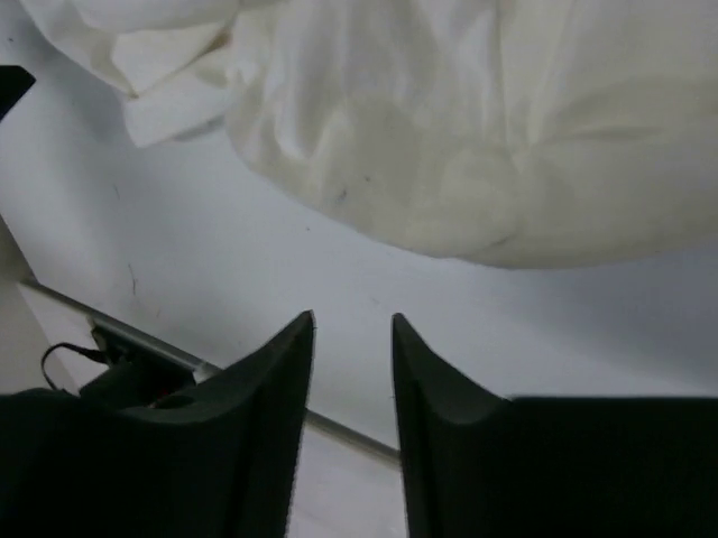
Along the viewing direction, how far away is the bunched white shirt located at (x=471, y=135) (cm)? 17.1 centimetres
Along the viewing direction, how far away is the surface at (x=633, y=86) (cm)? 13.6 centimetres
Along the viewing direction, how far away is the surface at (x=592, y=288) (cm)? 17.6 centimetres
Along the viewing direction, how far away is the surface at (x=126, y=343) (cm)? 48.5 centimetres
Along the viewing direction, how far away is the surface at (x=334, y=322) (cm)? 27.9 centimetres
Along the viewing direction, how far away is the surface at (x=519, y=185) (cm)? 17.0 centimetres
